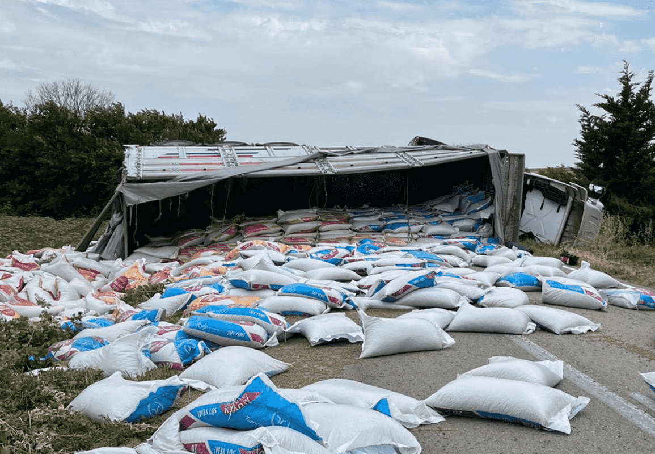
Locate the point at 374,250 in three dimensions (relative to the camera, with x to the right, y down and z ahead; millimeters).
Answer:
(730, 369, 8898)

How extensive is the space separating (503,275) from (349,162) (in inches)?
192

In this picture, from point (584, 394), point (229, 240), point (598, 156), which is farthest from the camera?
point (598, 156)

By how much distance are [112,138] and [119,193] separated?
1496cm

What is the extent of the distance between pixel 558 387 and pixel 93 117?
2356 centimetres

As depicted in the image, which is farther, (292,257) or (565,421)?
(292,257)

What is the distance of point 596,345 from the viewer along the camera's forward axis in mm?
4766

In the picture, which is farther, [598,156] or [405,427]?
[598,156]

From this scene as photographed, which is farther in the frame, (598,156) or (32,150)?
(32,150)

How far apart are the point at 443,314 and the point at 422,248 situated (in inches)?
171

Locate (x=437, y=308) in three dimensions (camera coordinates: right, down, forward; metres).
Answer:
(1.05, 0.78, 5.41)

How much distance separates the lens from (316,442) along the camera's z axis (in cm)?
248

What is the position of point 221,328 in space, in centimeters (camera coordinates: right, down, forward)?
(-82, 79, 440)

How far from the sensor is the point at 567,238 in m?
11.3

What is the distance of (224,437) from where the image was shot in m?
2.54

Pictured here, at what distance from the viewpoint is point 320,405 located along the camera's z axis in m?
2.85

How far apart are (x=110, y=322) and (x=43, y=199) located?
20.7 meters

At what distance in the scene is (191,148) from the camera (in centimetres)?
1144

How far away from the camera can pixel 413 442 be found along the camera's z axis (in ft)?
9.03

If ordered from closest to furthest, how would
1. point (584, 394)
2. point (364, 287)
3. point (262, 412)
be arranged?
point (262, 412) < point (584, 394) < point (364, 287)

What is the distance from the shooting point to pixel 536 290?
661 cm

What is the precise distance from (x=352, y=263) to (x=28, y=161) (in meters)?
20.9

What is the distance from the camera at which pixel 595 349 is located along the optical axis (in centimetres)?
466
